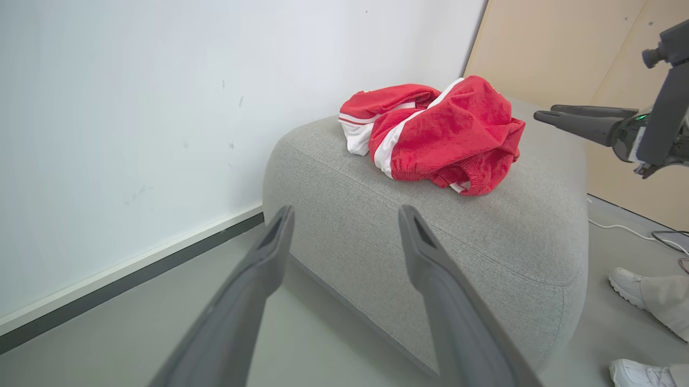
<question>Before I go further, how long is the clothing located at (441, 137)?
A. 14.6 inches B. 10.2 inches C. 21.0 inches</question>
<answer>B.</answer>
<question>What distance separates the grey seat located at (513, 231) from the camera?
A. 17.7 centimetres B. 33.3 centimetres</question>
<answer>B.</answer>
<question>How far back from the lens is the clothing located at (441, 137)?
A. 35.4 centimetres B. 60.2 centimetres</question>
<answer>A.</answer>
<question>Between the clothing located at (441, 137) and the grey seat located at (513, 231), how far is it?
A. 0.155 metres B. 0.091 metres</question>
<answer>A.</answer>
